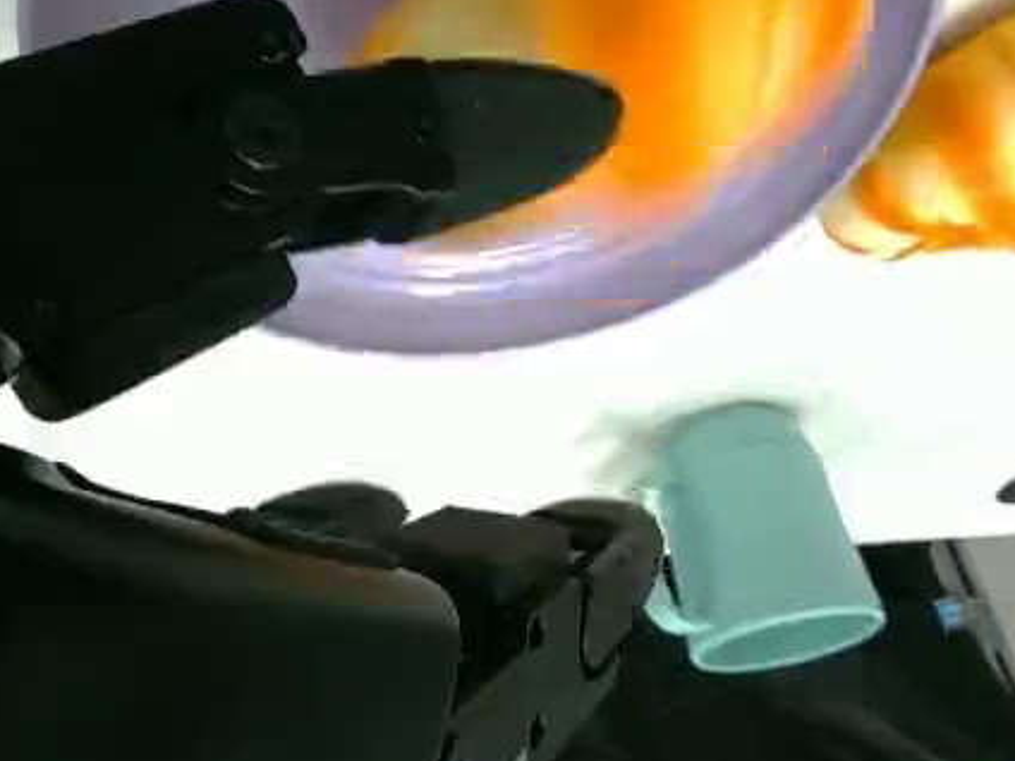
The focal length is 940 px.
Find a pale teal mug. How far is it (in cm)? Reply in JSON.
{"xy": [774, 592], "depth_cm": 36.0}
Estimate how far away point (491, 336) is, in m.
0.290
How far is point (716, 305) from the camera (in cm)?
33.5
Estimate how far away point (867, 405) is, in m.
0.419
